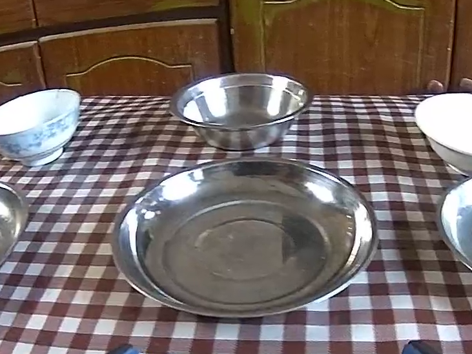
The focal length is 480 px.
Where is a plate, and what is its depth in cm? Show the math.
Pixel: (251, 237)
Edge pixels: (113, 256), (375, 220)
Span in the image = √((375 − 113)² + (256 − 220)²) = 264 px
Physical span ≈ 20.6 cm
Depth = focal length × physical span / span in the image = 480 × 20.6 / 264 = 37.5 cm
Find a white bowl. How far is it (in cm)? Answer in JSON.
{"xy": [32, 137], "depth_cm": 48.7}
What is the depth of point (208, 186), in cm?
45.1
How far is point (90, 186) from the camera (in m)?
0.494
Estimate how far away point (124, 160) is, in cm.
53.7
